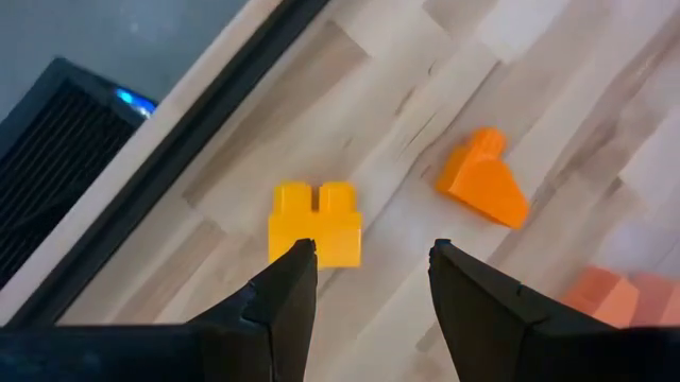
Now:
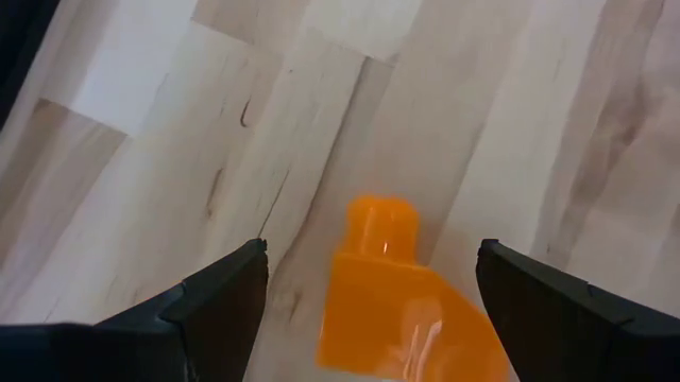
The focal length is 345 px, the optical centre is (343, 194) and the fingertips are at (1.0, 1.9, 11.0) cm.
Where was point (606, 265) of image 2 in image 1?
[570, 201]
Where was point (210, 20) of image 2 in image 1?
[430, 9]
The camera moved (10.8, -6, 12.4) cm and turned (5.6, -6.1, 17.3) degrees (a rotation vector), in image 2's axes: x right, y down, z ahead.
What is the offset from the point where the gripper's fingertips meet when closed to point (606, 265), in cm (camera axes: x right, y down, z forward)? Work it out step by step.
Same point in image 1: (570, 201)
Lens distortion: small
With the camera's turn undone = (570, 201) rotated by (-5.6, 6.1, -17.3) degrees = (622, 157)
Parallax in y = 157 − 265 = -108 px
Pixels from centre = 157 − 194 = -37 px
Depth = (focal length × move down − pixels from centre × move ahead) ÷ parallax = (345 × (-6) − (-37) × 12.4) ÷ (-108) = (-2070 − (-458.8)) ÷ (-108) = -1611.2 ÷ (-108) = 14.9 cm
Right of the camera = (x − centre x) × depth ÷ focal length = (606 − 343) × 14.9 ÷ 345 = 11.4 cm
Down from the camera = (y − centre y) × depth ÷ focal length = (265 − 194) × 14.9 ÷ 345 = 3.1 cm
From the fingertips = (right, down, depth) − fingertips = (11.4, 3.1, 14.9) − (1.0, 1.9, 11.0) = (10.4, 1.2, 3.9) cm
Between the fingers? no
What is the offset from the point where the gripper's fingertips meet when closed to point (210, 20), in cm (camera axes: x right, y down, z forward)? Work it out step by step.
Same point in image 1: (430, 9)
Lens distortion: small
With the camera's turn undone = (430, 9) rotated by (-5.6, 6.1, -17.3) degrees = (411, 24)
Parallax in x = 411 − 210 = 201 px
Pixels from centre = 411 − 343 = 68 px
Depth = (focal length × move right − pixels from centre × move ahead) ÷ parallax = (345 × 10.8 − 68 × 12.4) ÷ 201 = (3726 − 843.2) ÷ 201 = 2882.8 ÷ 201 = 14.3 cm
Right of the camera = (x − centre x) × depth ÷ focal length = (210 − 343) × 14.3 ÷ 345 = -5.5 cm
Down from the camera = (y − centre y) × depth ÷ focal length = (20 − 194) × 14.3 ÷ 345 = -7.2 cm
From the fingertips = (right, down, depth) − fingertips = (-5.5, -7.2, 14.3) − (1.0, 1.9, 11.0) = (-6.5, -9.1, 3.3) cm
Between the fingers? no
